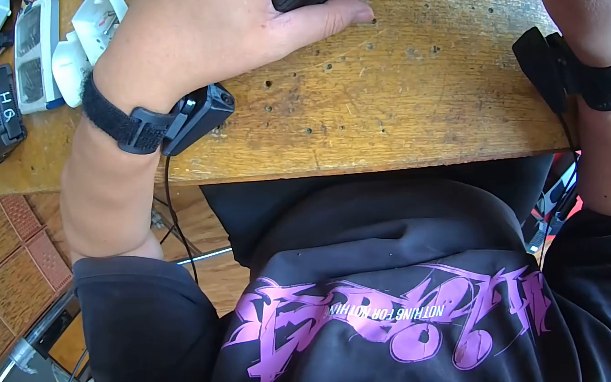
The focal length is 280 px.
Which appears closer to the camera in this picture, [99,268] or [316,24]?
[316,24]

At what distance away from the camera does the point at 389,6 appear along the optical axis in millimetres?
160

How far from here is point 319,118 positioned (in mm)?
209

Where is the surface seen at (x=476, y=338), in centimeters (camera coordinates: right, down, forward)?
(14.9, 13.3, 18.8)

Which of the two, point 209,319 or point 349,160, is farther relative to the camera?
point 209,319

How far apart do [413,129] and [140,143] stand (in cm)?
19.3

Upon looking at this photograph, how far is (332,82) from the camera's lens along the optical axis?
19.4 cm

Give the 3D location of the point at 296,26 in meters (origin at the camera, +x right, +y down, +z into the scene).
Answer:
(-0.005, -0.092, 0.138)

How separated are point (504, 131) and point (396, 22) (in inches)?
4.98

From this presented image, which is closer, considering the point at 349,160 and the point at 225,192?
the point at 349,160

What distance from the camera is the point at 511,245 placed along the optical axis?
11.43 inches

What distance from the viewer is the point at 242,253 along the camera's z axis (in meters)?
0.494

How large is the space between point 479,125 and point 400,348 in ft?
0.635

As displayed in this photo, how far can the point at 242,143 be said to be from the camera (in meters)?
0.228

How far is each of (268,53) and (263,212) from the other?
31.7 cm

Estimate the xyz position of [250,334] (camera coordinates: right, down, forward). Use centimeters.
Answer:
(-5.1, 13.8, 23.9)

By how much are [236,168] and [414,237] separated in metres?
0.188

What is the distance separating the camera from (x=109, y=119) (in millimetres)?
131

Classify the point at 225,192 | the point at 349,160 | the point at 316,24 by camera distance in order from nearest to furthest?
1. the point at 316,24
2. the point at 349,160
3. the point at 225,192

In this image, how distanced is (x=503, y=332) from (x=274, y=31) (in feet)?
0.958

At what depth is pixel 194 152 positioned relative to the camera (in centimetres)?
23.7

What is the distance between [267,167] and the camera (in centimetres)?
23.5

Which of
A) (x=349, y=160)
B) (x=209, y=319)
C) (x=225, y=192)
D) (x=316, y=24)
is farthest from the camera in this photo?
(x=225, y=192)
